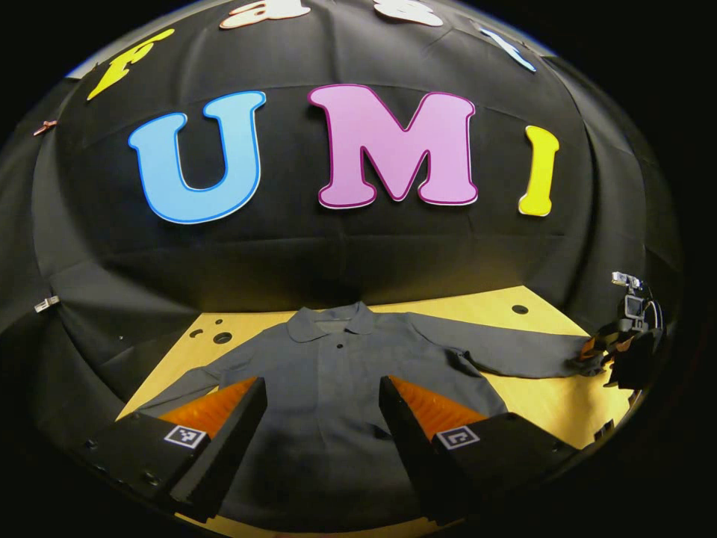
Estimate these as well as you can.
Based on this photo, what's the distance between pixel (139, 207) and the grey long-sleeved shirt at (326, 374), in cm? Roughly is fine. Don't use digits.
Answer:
Sixty centimetres
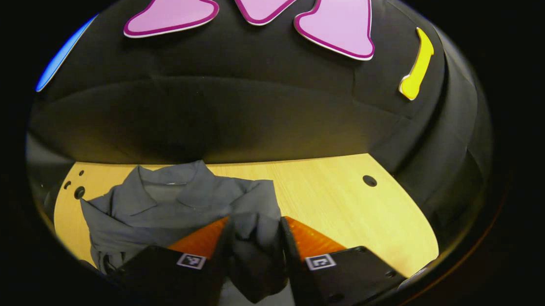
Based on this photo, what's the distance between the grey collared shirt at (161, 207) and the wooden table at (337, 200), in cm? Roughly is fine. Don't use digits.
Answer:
Thirty-seven centimetres
